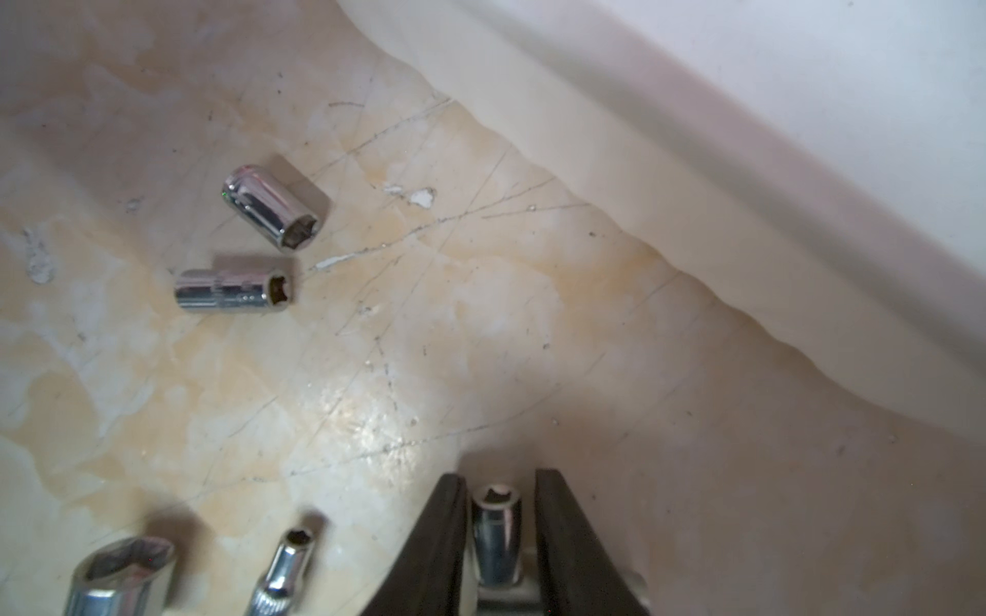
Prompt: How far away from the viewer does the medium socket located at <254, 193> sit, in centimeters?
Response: 9.3 centimeters

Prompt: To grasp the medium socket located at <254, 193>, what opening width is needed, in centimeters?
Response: 1.3 centimeters

